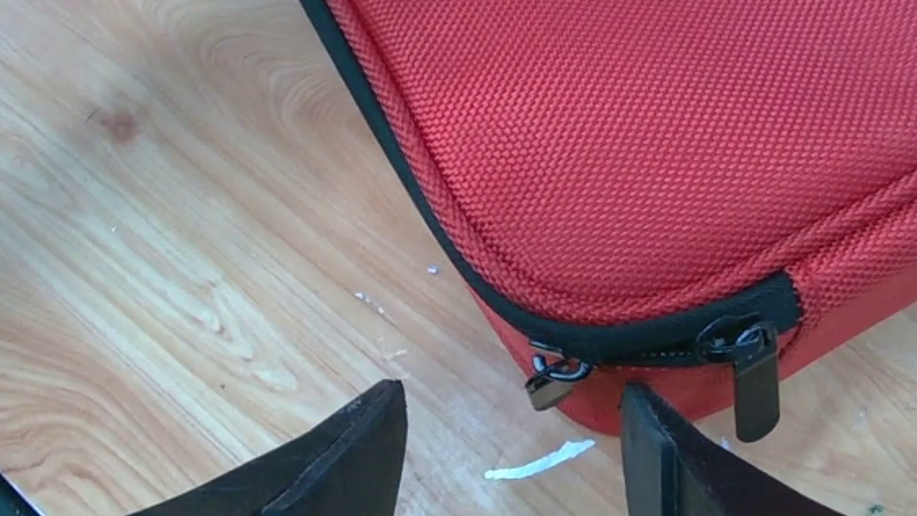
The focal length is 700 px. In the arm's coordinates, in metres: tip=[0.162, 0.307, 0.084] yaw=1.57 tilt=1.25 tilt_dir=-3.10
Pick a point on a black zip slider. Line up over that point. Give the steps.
Black zip slider: at (735, 342)
Spot straight below the gripper: (547, 456)
Gap right in the image ≈ 0.045 m
Gap up in the image ≈ 0.005 m
Image right, in the arm's axes = (cos(yaw), sin(yaw)) = (cos(1.57), sin(1.57)) = (0.001, 1.000)
Image up, in the arm's axes = (-sin(yaw), cos(yaw)) = (-1.000, 0.001)
Move = gap right × image right + gap up × image up = 0.045 × (0.001, 1.000) + 0.005 × (-1.000, 0.001) = (-0.005, 0.045) m
Target = tip + move = (0.162, 0.307) + (-0.005, 0.045) = (0.157, 0.352) m
Length of the move = √((-0.005)² + 0.045²) = 0.045 m
Lined up before moving (within 0.02 m)? 0.045 ≥ 0.02, so no
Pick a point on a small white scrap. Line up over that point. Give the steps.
Small white scrap: at (576, 448)
Spot straight below the gripper: (547, 456)
Gap right in the image ≈ 0.009 m
Gap up in the image ≈ 0.002 m
Image right, in the arm's axes = (cos(yaw), sin(yaw)) = (cos(1.57), sin(1.57)) = (0.001, 1.000)
Image up, in the arm's axes = (-sin(yaw), cos(yaw)) = (-1.000, 0.001)
Move = gap right × image right + gap up × image up = 0.009 × (0.001, 1.000) + 0.002 × (-1.000, 0.001) = (-0.002, 0.009) m
Target = tip + move = (0.162, 0.307) + (-0.002, 0.009) = (0.160, 0.316) m
Length of the move = √((-0.002)² + 0.009²) = 0.009 m
Lined up before moving (within 0.02 m)? 0.009 < 0.02, so yes
